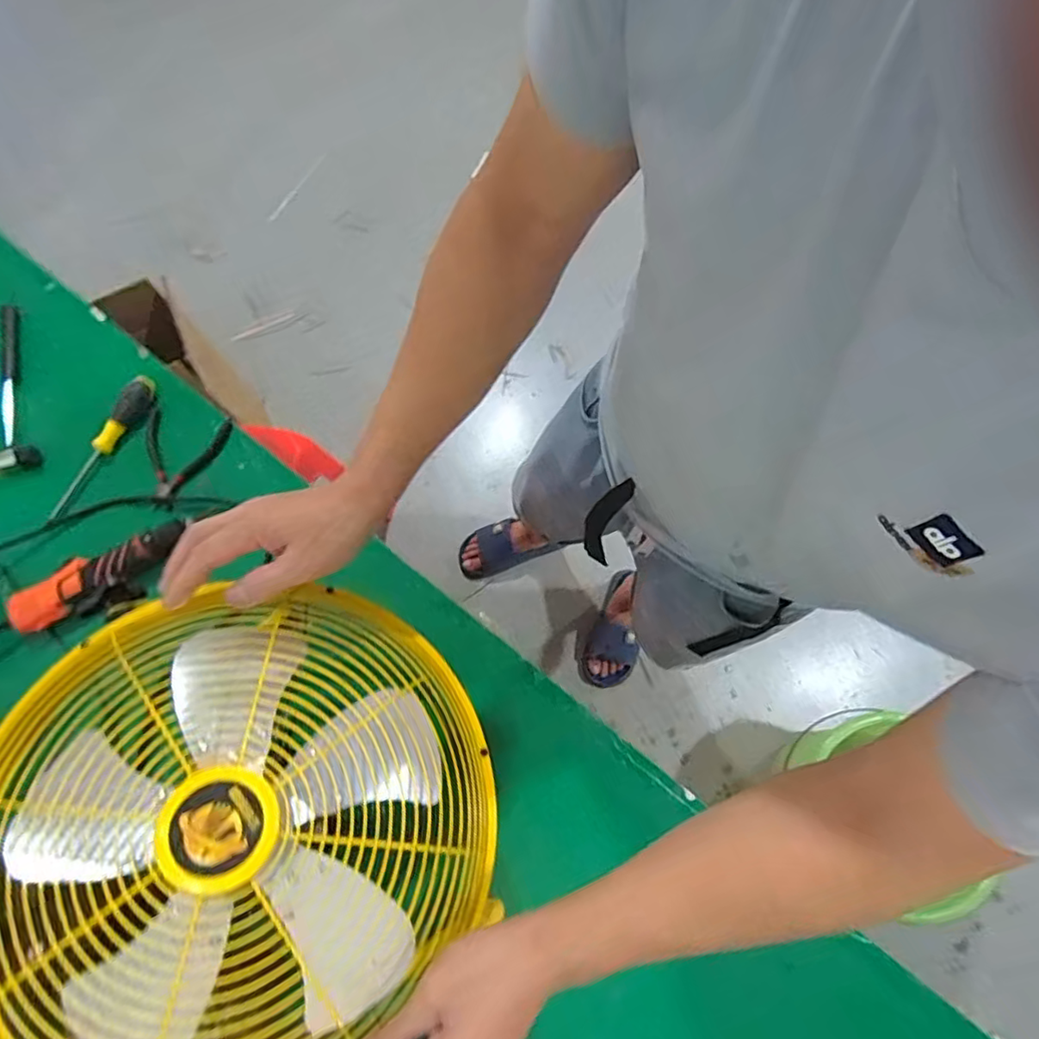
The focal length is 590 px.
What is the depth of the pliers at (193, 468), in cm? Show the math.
Edge pixels: (158, 409), (158, 504)
True span parallel to the image plane ≈ 12.7 cm
Span in the image = 504 - 409 = 95 px
Distance from the camera = focal length · true span / span in the image = 590 · 12.7 / 95 = 78.9 cm
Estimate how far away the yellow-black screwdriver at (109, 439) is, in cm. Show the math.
Edge pixels: (143, 376), (60, 517)
True span parallel to the image plane ≈ 22.0 cm
Span in the image = √((143 - 60)² + (517 - 376)²) = 164 px
Distance from the camera = focal length · true span / span in the image = 590 · 22.0 / 164 = 79.1 cm
